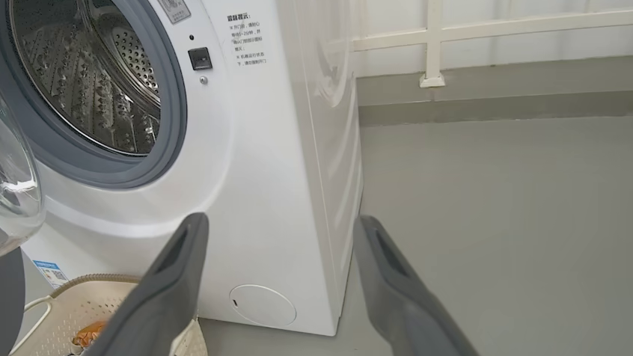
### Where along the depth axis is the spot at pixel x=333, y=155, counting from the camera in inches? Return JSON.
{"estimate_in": 20.6}

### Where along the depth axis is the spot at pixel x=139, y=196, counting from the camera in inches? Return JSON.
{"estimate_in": 20.0}

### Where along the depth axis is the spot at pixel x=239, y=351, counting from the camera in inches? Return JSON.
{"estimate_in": 23.8}

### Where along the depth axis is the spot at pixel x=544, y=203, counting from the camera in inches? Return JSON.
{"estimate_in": 31.8}

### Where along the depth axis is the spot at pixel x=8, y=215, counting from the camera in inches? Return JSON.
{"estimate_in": 11.5}

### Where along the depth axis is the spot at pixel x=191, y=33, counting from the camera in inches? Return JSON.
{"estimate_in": 13.7}

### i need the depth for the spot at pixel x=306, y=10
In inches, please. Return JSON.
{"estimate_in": 15.0}

